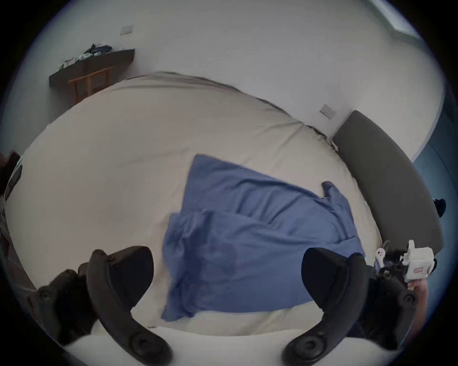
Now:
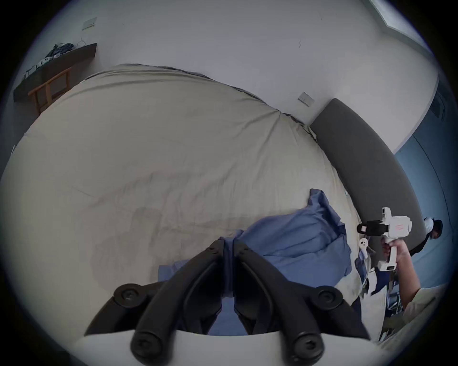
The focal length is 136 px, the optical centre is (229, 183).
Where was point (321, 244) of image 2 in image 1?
[333, 237]
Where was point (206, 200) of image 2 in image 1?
[225, 175]
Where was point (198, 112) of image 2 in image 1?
[226, 114]
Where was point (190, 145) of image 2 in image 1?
[217, 136]
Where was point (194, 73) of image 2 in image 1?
[223, 84]
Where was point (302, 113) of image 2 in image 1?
[324, 125]
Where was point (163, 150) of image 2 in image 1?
[195, 137]
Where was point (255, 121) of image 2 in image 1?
[277, 127]
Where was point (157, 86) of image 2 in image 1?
[190, 92]
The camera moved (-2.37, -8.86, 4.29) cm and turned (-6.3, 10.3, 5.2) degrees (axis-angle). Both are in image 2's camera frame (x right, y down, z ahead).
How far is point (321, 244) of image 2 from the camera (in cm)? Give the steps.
Match in image 1: (333, 237)
Lens distortion: too large to triangulate
Estimated depth ≈ 32.9 cm
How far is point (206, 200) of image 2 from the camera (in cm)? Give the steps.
Match in image 1: (225, 175)
Lens distortion: small
With the camera's turn undone = (225, 175) rotated by (6.3, -10.3, -5.2) degrees = (198, 161)
Disparity in y = 161 - 200 = -39 px
Pixels from centre = 161 - 183 = -22 px
Depth = (focal length * move down - pixels from centre * move ahead) / disparity = (136 * (-8.86) - (-22) * 4.29) / (-39) = (-1204.96 - (-94.38)) / (-39) = -1110.58 / (-39) = 28.5 cm
